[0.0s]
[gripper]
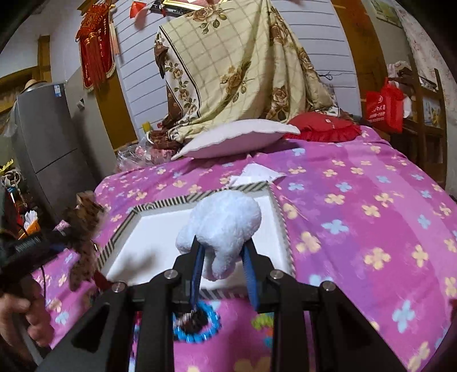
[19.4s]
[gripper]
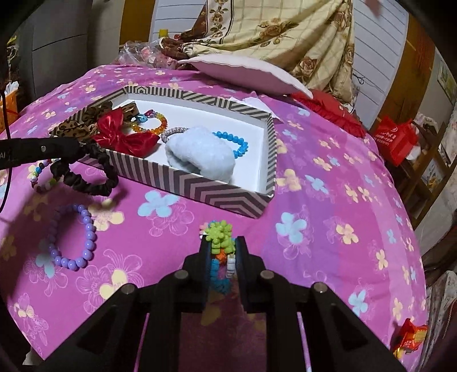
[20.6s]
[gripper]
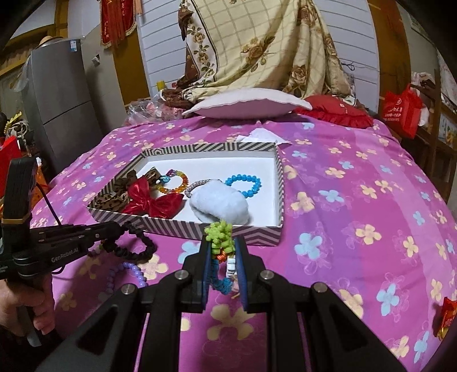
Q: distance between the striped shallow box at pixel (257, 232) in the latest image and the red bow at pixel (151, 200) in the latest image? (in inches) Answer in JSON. {"result_in": 6.9}
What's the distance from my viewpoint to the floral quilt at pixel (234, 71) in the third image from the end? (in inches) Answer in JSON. {"result_in": 31.1}
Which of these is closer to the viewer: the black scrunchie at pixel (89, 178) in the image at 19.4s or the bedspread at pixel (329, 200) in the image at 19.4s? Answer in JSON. {"result": "black scrunchie"}
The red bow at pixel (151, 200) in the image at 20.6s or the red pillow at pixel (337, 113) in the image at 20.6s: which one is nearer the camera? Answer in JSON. {"result": "red bow"}
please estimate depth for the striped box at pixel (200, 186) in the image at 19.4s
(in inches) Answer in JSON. {"result_in": 6.2}
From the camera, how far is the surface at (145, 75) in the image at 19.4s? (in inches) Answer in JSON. {"result_in": 19.3}
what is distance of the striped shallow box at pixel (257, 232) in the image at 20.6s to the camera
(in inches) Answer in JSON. {"result_in": 7.2}
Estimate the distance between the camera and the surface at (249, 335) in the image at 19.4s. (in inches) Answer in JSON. {"result_in": 4.0}
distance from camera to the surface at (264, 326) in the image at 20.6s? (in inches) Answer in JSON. {"result_in": 4.9}
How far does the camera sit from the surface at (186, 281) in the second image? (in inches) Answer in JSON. {"result_in": 2.9}
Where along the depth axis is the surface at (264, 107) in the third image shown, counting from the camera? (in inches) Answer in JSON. {"result_in": 19.8}
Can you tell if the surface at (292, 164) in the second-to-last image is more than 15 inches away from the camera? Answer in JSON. {"result": false}
